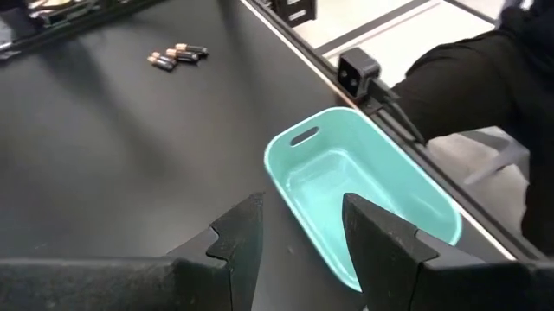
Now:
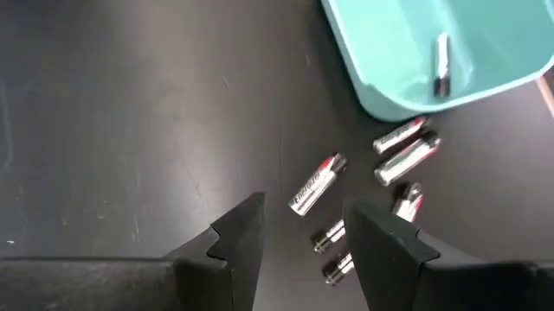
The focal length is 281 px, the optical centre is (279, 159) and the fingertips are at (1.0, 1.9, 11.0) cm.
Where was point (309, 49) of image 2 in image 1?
[291, 243]
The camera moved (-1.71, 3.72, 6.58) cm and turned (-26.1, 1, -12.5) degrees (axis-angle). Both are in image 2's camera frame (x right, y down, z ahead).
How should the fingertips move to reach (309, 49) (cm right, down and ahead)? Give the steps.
In image 1: (291, 243)
Lens distortion: small
With the camera's turn undone = (291, 243) rotated by (26.1, -1, 12.5) degrees = (282, 113)
Disparity in y = 113 - 49 = 64 px
Pixels from centre = 113 - 159 = -46 px
Depth = (focal length · move down - pixels from centre · move ahead) / disparity = (281 · 3.72 - (-46) · 6.58) / 64 = (1045.32 - (-302.68)) / 64 = 1348 / 64 = 21.1 cm
Right of the camera = (x - centre x) · depth / focal length = (309 - 279) · 21.1 / 281 = 2.3 cm
Down from the camera = (y - centre y) · depth / focal length = (49 - 159) · 21.1 / 281 = -8.3 cm
Offset = (right, down, depth) - fingertips = (2.3, -8.3, 21.1) - (1.0, 1.9, 11.0) = (1.3, -10.2, 10.1) cm
Would the fingertips close on that exact spot? no
